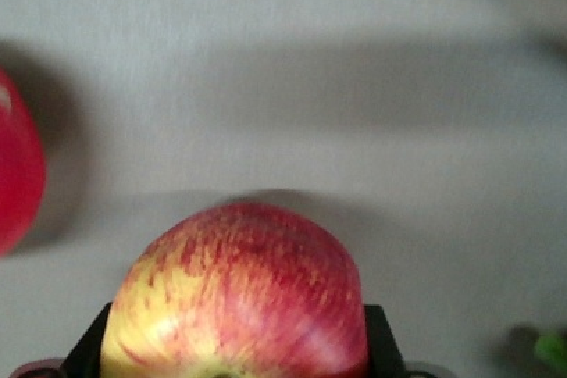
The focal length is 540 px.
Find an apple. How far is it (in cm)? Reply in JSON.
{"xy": [234, 359], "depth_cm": 11.3}
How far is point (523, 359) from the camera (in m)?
0.182
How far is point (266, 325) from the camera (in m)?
0.112
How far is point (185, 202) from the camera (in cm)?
18.2
